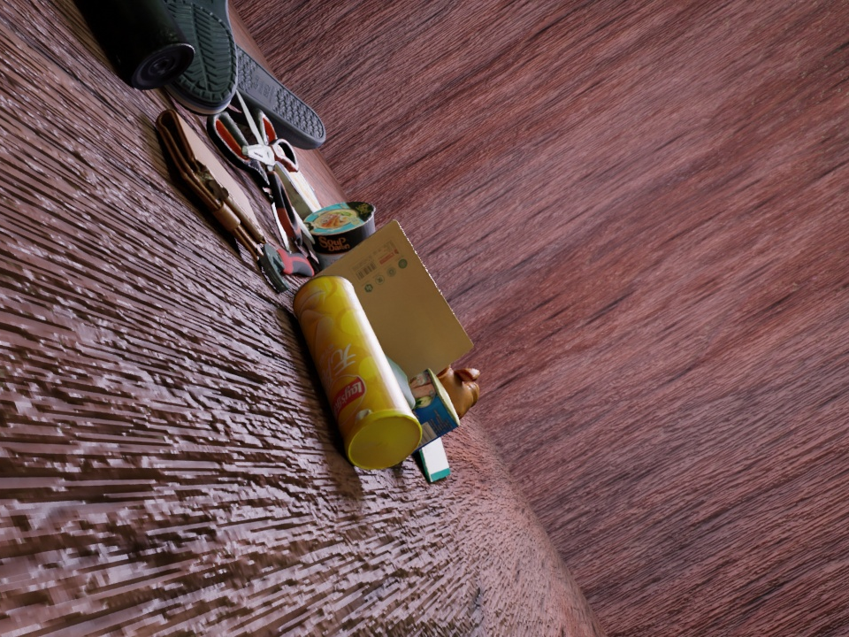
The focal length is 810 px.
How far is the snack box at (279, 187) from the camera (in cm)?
126.6
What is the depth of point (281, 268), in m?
0.961
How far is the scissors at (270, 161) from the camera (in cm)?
102.6
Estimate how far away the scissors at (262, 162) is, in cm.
108.0
